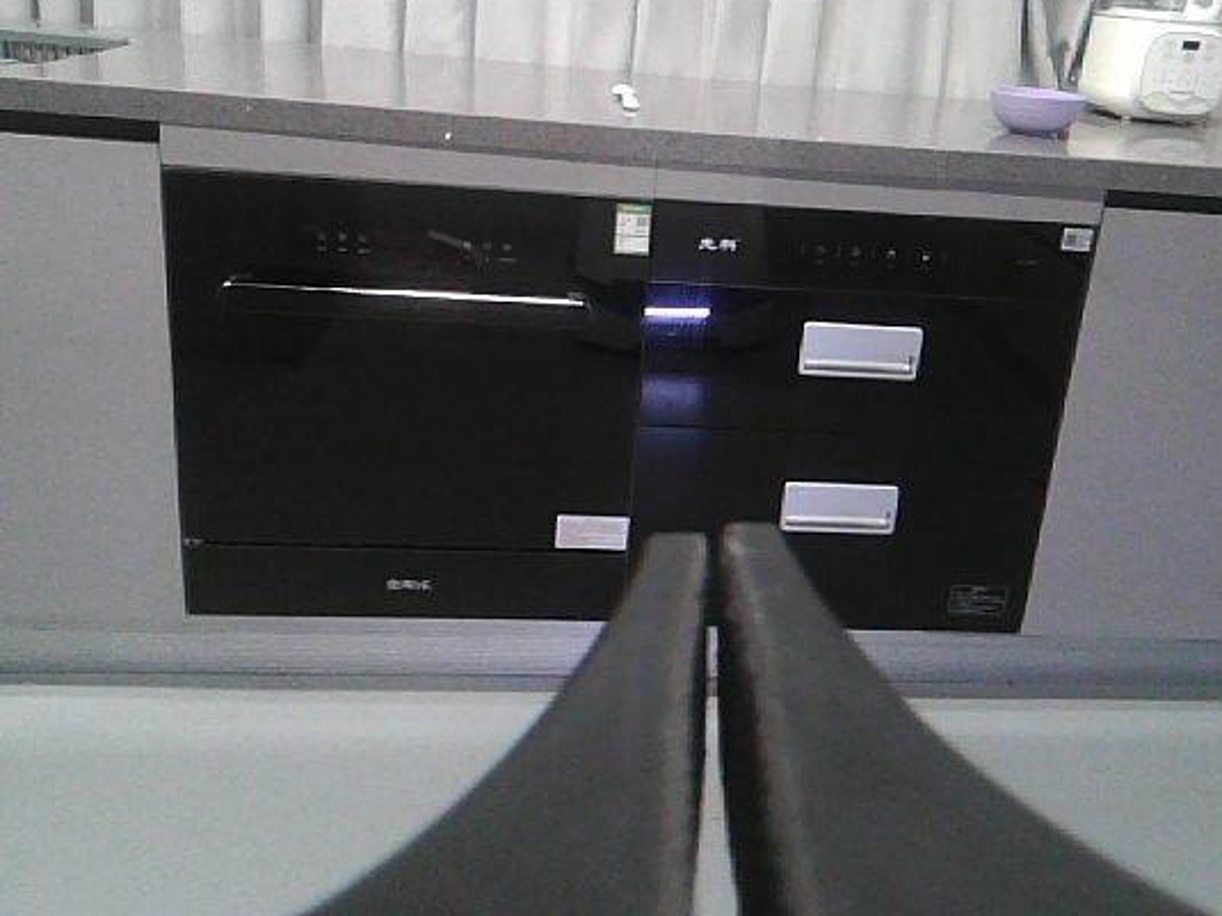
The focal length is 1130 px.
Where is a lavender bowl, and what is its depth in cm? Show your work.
Pixel: (1038, 106)
Opposite edges: (993, 107), (1079, 116)
Size in pixels = √((1079 - 993)² + (116 - 107)²) = 86 px
True size ≈ 11.7 cm
Distance from the camera = focal length × true size / size in pixels = 1130 × 11.7 / 86 = 153.7 cm
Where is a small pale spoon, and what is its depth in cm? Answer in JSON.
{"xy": [622, 97], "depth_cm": 157.2}
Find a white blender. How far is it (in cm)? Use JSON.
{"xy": [1161, 3], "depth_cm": 190.2}
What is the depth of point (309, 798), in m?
1.384
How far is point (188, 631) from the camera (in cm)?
154.6
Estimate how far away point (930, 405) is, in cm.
155.2
